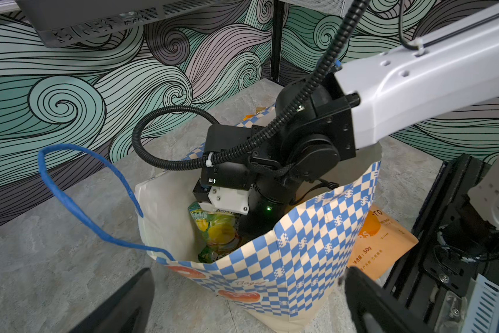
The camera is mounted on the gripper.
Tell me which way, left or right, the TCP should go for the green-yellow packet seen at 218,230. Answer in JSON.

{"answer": "left"}

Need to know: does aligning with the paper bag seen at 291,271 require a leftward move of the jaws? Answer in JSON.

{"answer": false}

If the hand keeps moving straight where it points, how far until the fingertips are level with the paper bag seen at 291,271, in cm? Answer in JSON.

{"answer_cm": 6.3}

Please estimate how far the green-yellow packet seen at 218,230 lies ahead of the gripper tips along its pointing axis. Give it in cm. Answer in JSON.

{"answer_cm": 18.3}

